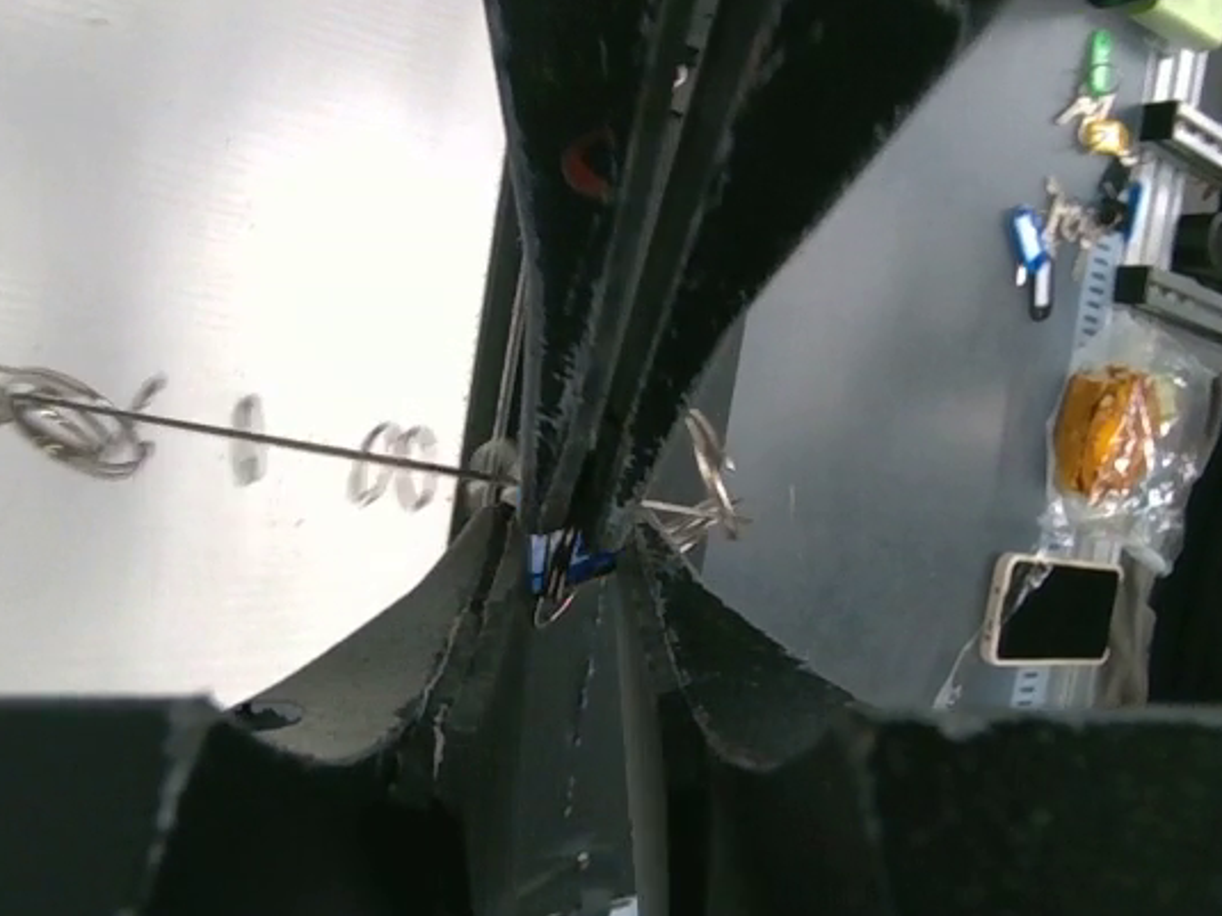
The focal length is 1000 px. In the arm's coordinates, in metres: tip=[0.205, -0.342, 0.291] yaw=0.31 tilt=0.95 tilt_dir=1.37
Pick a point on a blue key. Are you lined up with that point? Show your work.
Blue key: at (563, 565)
Going straight down, the gripper lands at: (177, 401)
Error right in the picture ≈ -0.016 m (measured in the arm's xy plane; from this camera angle, the point appears right of the landing spot)
Error up in the picture ≈ 0.001 m
Picture right, in the arm's axes = (cos(yaw), sin(yaw)) = (cos(0.31), sin(0.31)) = (0.952, 0.305)
Picture up, in the arm's axes = (-sin(yaw), cos(yaw)) = (-0.305, 0.952)
Move = error right × picture right + error up × picture up = -0.016 × (0.952, 0.305) + 0.001 × (-0.305, 0.952) = (-0.016, -0.004) m
New position = tip + move = (0.205, -0.342) + (-0.016, -0.004) = (0.189, -0.346) m
Distance to move = √((-0.016)² + (-0.004)²) = 0.016 m
Lined up (within 0.02 m)? 0.016 < 0.02, so yes
